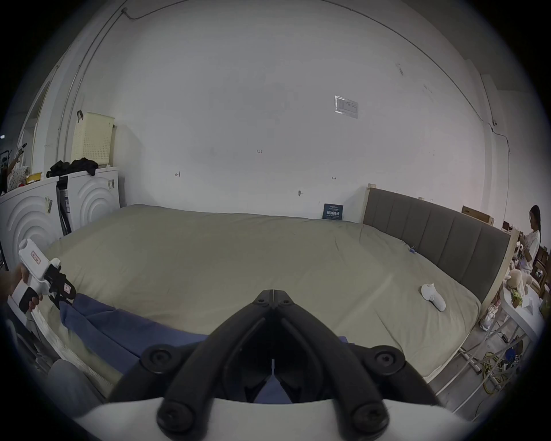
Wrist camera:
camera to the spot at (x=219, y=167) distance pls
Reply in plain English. Estimated at 112.9 centimeters.
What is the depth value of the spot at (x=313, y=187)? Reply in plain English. Looks like 123.7 centimeters.
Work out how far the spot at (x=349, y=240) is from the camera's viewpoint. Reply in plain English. 83.0 centimeters.
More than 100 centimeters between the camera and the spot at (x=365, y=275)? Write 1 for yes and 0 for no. 0
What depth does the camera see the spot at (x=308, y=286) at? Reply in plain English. 45.9 centimeters.
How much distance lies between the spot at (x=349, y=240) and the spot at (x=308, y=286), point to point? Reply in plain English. They're about 49.1 centimeters apart.
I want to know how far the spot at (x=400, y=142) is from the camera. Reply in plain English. 117.8 centimeters, roughly.
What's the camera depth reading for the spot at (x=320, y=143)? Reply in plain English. Maybe 114.3 centimeters.
